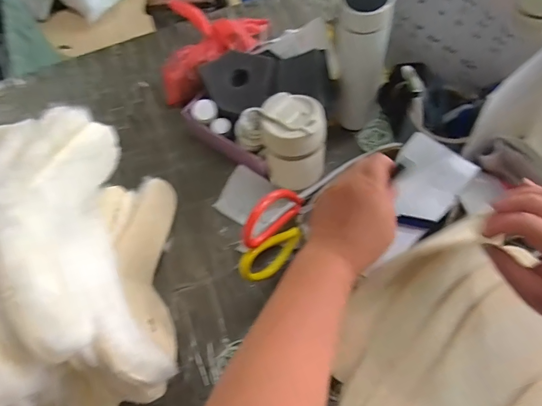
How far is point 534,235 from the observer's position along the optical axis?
30.5cm

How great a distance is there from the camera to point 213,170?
0.631 metres

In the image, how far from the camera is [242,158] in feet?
1.883

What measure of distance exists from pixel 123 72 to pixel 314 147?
487 mm

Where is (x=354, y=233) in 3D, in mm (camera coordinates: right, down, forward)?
(76, 28, 330)

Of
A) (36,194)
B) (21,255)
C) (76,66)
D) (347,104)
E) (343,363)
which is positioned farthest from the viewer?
(76,66)

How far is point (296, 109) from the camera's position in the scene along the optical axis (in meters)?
0.465

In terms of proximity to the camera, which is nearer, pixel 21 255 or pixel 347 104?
pixel 21 255

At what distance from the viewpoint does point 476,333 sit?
0.412 metres

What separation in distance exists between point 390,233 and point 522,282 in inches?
4.58

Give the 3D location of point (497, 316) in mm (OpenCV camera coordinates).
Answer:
(259, 129, 416)

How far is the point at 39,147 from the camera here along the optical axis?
36.6 centimetres

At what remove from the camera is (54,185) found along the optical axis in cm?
35.6

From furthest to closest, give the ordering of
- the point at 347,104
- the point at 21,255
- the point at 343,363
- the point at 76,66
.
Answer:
the point at 76,66 > the point at 347,104 > the point at 343,363 > the point at 21,255

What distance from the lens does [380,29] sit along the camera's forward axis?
0.465m

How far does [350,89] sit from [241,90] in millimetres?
171

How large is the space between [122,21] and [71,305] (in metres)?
2.180

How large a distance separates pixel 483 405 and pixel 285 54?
21.78 inches

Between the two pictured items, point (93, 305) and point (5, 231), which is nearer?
point (5, 231)

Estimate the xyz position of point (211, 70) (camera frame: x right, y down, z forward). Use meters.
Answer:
(-0.099, -0.221, 0.618)

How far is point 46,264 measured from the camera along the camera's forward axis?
11.37 inches

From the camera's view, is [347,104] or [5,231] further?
[347,104]

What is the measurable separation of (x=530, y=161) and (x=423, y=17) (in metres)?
0.263
